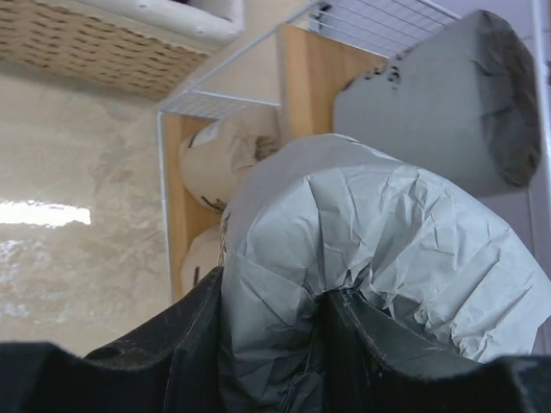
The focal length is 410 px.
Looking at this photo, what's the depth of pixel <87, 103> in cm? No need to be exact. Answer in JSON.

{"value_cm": 45}

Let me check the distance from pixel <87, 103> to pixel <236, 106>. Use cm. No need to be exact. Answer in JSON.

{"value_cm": 16}

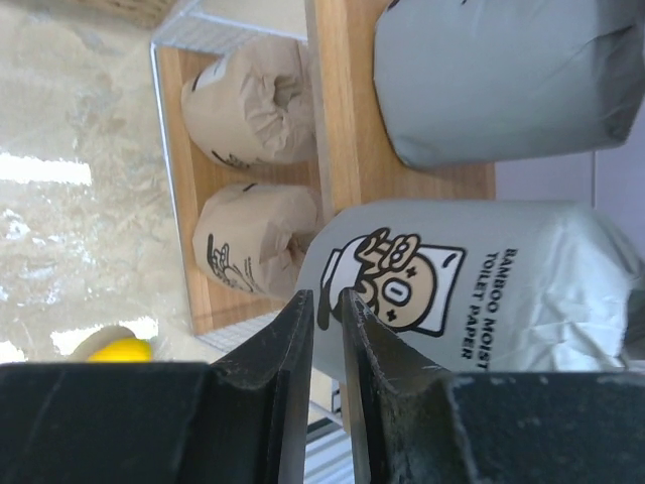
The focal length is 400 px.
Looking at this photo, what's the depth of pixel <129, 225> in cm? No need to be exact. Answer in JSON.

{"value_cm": 38}

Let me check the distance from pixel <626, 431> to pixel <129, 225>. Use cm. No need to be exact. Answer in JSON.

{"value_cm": 41}

